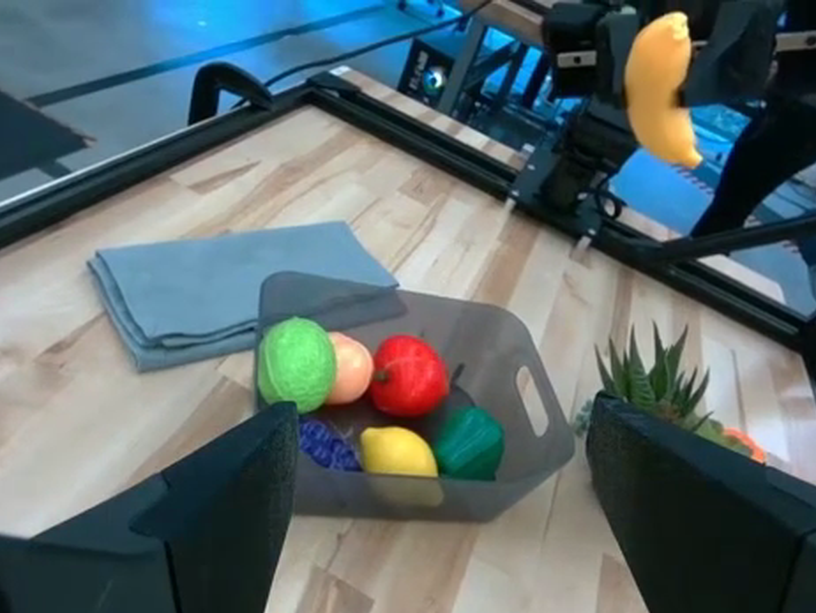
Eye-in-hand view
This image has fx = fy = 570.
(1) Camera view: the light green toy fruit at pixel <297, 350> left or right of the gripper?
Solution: I'd say left.
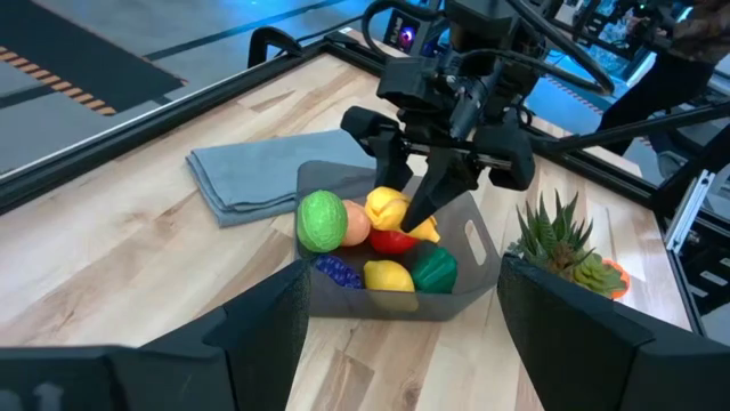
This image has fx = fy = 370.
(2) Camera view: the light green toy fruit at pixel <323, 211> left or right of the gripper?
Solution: I'd say left.
